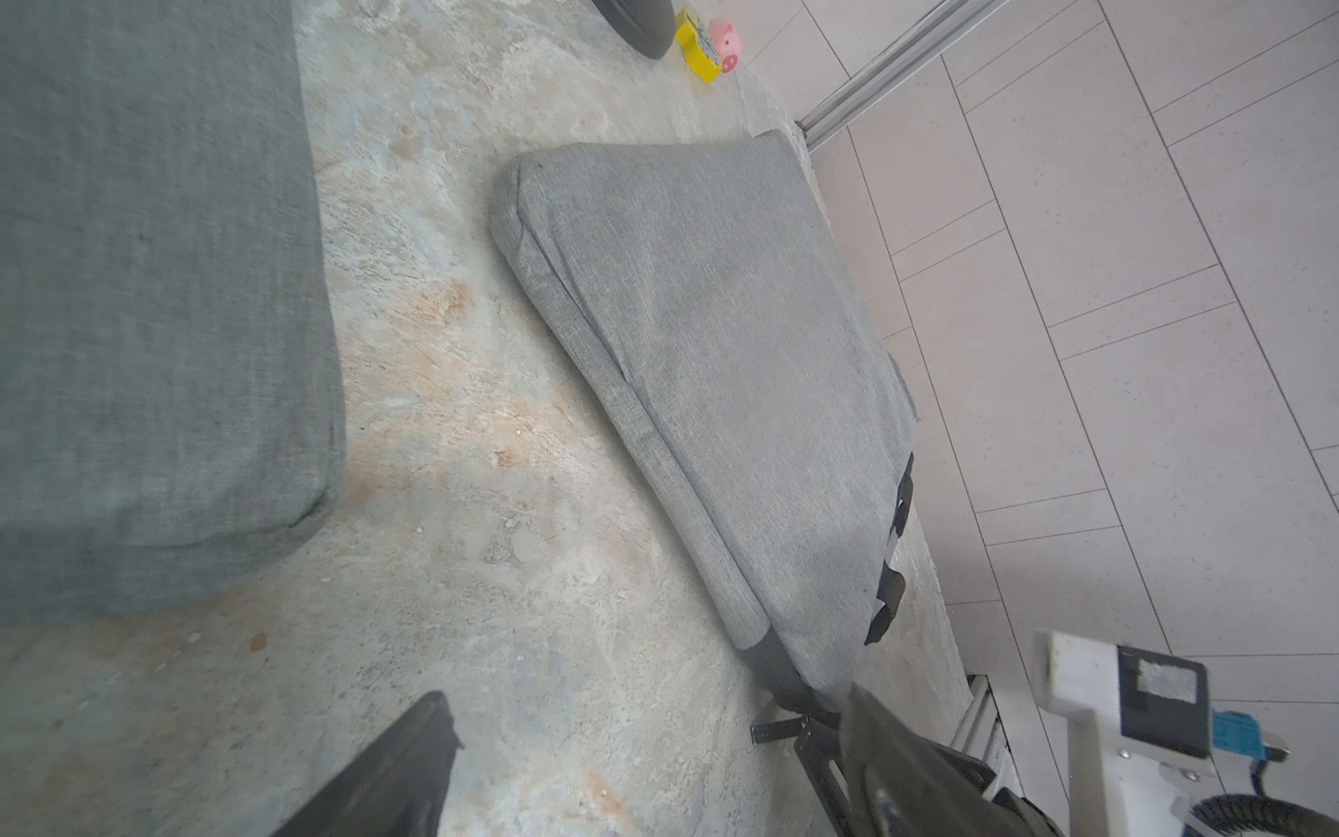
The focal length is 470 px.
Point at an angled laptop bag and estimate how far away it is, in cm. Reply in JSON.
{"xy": [725, 362], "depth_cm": 25.7}
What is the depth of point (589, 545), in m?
0.19
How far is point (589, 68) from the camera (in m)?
0.30
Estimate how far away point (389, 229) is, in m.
0.17
